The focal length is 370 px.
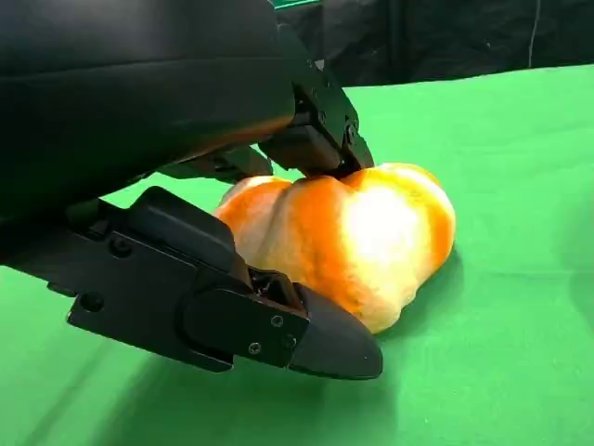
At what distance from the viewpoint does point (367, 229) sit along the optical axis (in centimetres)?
12.5

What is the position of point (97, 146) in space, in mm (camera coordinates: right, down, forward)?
(-32, -12, 57)

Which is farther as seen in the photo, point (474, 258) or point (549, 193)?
point (549, 193)

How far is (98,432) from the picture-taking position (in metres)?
0.121

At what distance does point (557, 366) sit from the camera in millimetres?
112

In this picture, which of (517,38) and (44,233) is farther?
(517,38)

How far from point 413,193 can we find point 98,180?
0.110m

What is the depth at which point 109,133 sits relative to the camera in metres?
0.058

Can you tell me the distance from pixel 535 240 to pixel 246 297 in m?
0.142

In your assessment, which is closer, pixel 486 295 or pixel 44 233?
pixel 44 233

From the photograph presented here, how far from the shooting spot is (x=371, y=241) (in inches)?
4.86

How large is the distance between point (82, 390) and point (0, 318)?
0.087 metres

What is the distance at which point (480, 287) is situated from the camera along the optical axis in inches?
5.73

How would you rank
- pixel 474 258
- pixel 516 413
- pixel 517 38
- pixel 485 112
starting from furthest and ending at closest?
pixel 517 38 > pixel 485 112 > pixel 474 258 > pixel 516 413

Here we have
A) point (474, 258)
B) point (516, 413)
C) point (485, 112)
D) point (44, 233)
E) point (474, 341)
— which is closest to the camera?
point (44, 233)

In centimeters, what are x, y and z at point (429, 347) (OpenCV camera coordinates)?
(4.4, 4.3, 12.6)

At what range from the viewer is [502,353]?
119mm

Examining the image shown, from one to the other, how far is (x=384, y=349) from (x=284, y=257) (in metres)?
0.049

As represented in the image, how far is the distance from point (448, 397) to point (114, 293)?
0.098m

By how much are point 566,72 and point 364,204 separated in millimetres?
358

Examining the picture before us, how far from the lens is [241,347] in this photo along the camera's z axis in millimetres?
88

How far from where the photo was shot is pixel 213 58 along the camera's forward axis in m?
0.069

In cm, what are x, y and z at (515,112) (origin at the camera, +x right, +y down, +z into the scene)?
(17.3, -9.1, 29.4)
